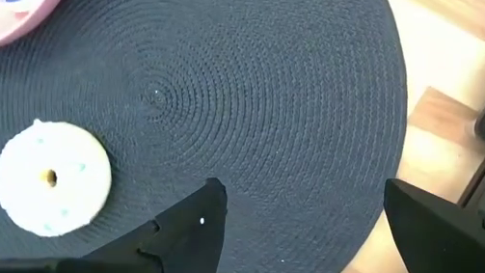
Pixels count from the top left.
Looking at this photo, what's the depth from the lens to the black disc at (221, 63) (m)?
~0.237m
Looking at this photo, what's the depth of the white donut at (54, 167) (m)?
~0.223m
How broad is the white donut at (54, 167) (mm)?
~83mm
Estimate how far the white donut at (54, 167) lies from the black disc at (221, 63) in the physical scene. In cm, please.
~14.2cm
